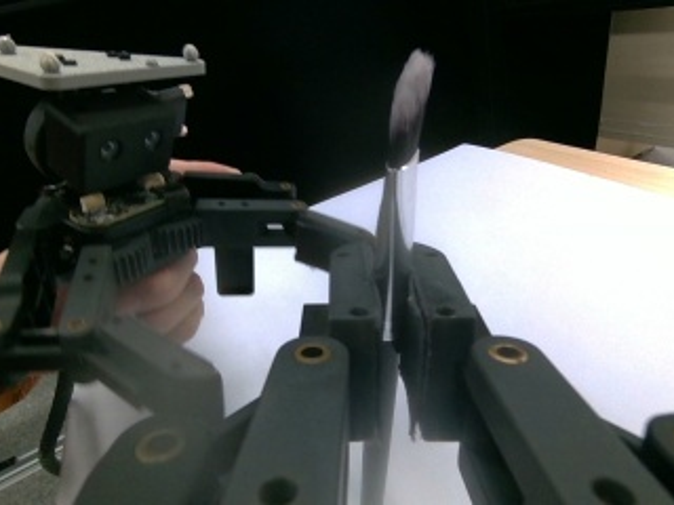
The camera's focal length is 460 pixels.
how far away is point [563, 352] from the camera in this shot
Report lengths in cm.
26.9cm
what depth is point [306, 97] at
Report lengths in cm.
104.5cm
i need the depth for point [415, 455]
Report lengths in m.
0.233m
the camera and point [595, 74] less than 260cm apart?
Yes
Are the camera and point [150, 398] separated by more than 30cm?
No
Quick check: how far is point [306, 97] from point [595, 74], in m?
0.749m
